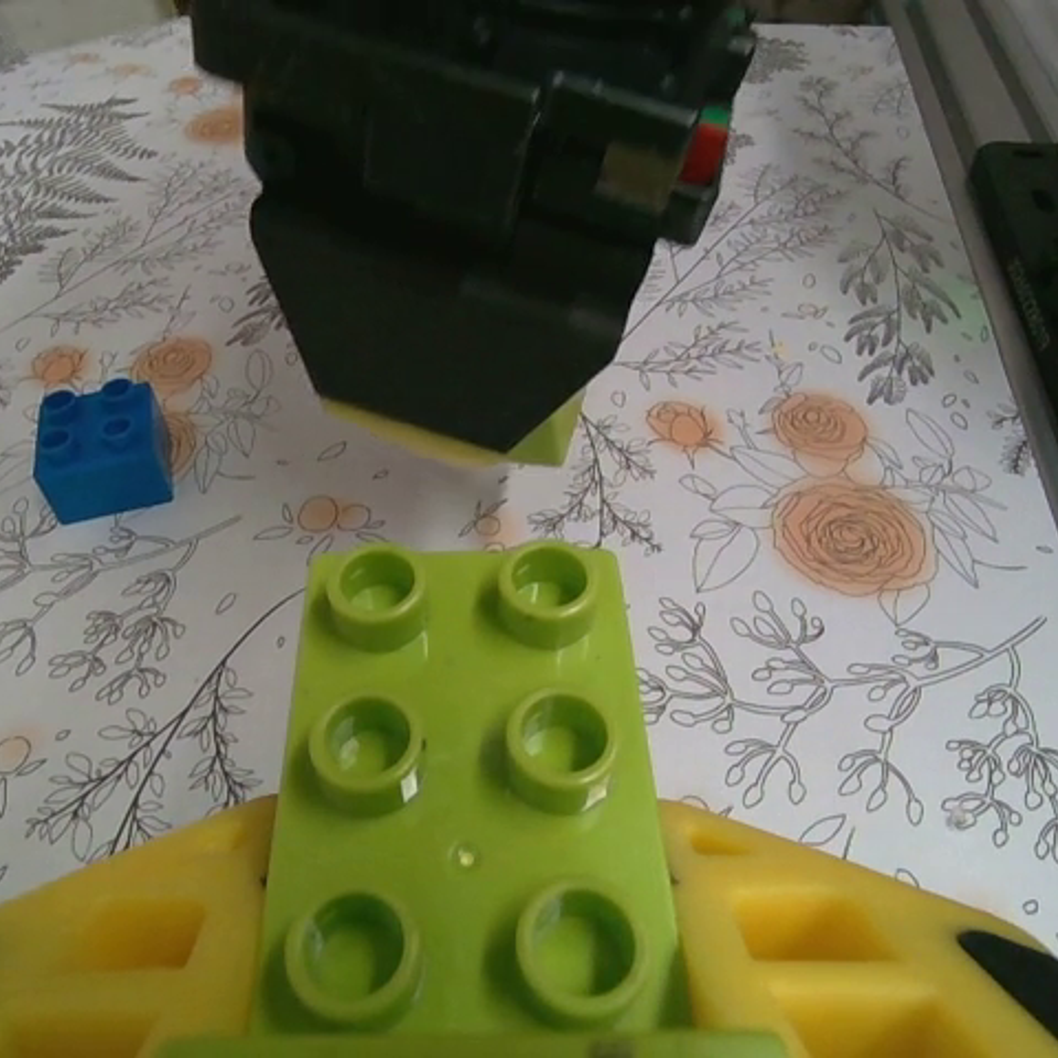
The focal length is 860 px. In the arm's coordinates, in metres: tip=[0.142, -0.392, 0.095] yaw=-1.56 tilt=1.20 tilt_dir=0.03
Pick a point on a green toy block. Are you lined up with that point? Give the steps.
Green toy block: pixel (446, 662)
Spot straight below the gripper: (469, 844)
Offset right in the image ~ -0.001 m
Offset up in the image ~ 0.007 m
Image right, in the arm's axes = (cos(yaw), sin(yaw)) = (cos(-1.56), sin(-1.56)) = (0.011, -1.000)
Image up, in the arm's axes = (-sin(yaw), cos(yaw)) = (1.000, 0.011)
Move = offset right * image right + offset up * image up = -0.001 * (0.011, -1.000) + 0.007 * (1.000, 0.011) = (0.007, 0.001) m
Target = tip + move = (0.142, -0.392) + (0.007, 0.001) = (0.149, -0.391) m
Distance to move = sqrt(0.007**2 + 0.001**2) = 0.007 m
Lined up (within 0.02 m)? 0.007 < 0.02, so yes
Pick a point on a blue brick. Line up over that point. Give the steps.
Blue brick: pixel (104, 448)
Spot straight below the gripper: (469, 844)
Offset right in the image ~ -0.099 m
Offset up in the image ~ 0.133 m
Image right, in the arm's axes = (cos(yaw), sin(yaw)) = (cos(-1.56), sin(-1.56)) = (0.011, -1.000)
Image up, in the arm's axes = (-sin(yaw), cos(yaw)) = (1.000, 0.011)
Move = offset right * image right + offset up * image up = -0.099 * (0.011, -1.000) + 0.133 * (1.000, 0.011) = (0.132, 0.100) m
Target = tip + move = (0.142, -0.392) + (0.132, 0.100) = (0.274, -0.292) m
Distance to move = sqrt(0.132**2 + 0.100**2) = 0.166 m
Lined up already (within 0.02 m)? 0.166 >= 0.02, so no
